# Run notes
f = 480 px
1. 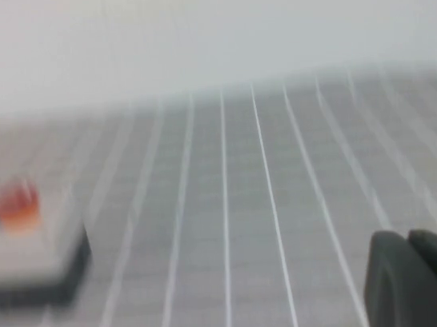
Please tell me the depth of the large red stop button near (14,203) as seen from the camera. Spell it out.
Fifteen inches
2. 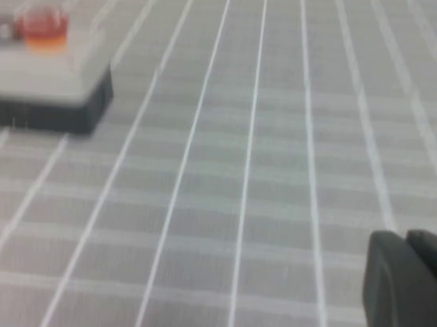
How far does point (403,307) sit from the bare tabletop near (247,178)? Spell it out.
Eleven inches
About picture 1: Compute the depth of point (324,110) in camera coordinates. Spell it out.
Twenty-seven inches
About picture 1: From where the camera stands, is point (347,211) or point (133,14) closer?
Point (347,211)
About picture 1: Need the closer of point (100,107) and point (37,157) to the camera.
Point (37,157)
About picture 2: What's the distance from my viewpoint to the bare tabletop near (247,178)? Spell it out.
Fourteen inches
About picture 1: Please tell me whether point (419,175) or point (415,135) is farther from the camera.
Point (415,135)
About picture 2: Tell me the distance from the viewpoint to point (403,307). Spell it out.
Three inches
